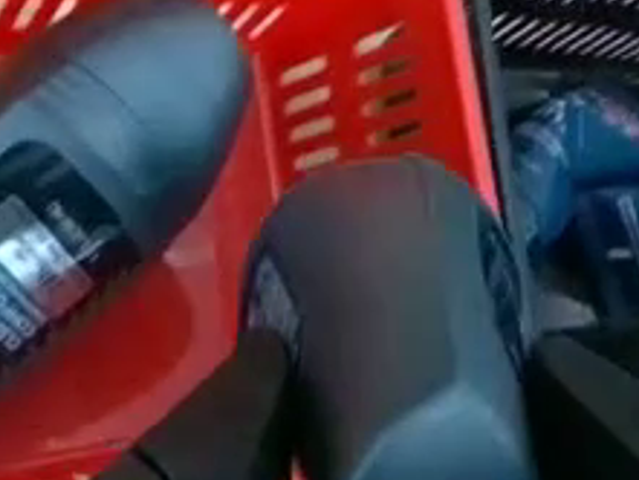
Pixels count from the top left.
1. What depth would a depth sensor at the camera report for pixel <177, 82>?
Approx. 16 centimetres
2. What depth would a depth sensor at the camera report for pixel <345, 108>?
Approx. 21 centimetres
3. What depth would a depth sensor at the camera report for pixel <397, 15>?
Approx. 19 centimetres
